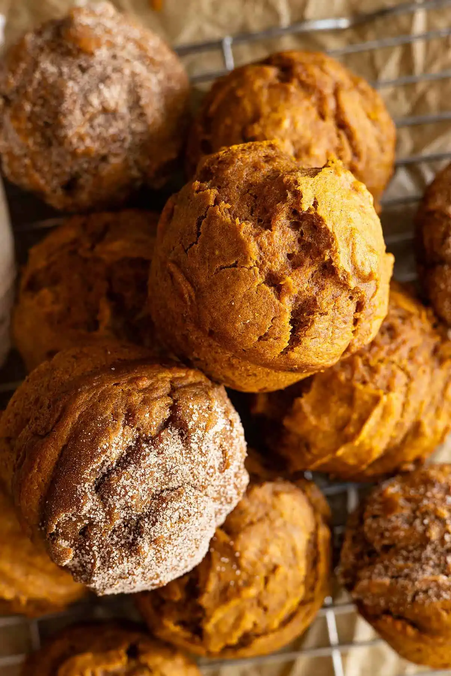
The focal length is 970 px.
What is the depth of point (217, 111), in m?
0.317
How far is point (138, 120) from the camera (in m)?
0.322
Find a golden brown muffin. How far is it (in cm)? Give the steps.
Location: (268, 269)
Opposite edges: (180, 356), (355, 180)
Span in pixels = sqrt((355 - 180)^2 + (356 - 180)^2) = 248 px
True span: about 6.7 cm
Depth = focal length * true span / span in pixels = 970 * 6.7 / 248 = 26.2 cm
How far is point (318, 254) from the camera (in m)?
0.257
